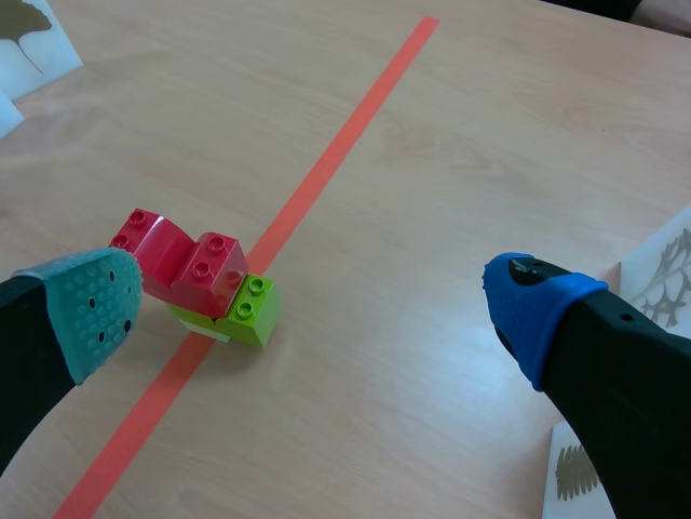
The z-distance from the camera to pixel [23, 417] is 8.0 centimeters.
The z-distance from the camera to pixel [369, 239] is 34.5 centimeters.
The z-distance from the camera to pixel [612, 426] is 7.4 centimeters.
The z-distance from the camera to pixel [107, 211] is 36.0 centimeters.
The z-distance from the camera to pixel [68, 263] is 8.9 centimeters.
